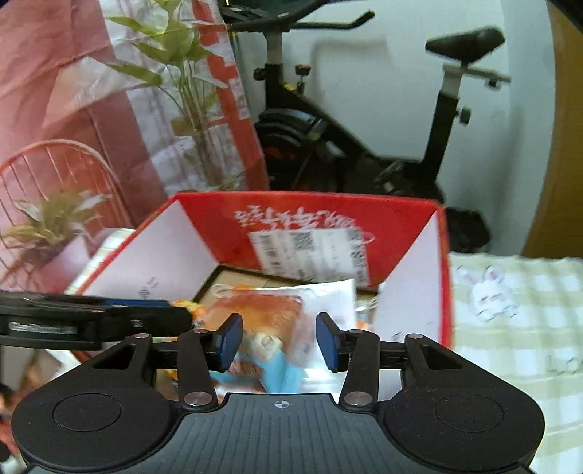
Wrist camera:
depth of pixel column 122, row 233 56 cm
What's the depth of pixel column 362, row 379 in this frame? 6 cm
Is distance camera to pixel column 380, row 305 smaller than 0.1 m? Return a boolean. false
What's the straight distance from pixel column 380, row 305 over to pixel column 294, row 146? 81 cm
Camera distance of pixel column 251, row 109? 94 cm
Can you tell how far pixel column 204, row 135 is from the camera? 73 cm
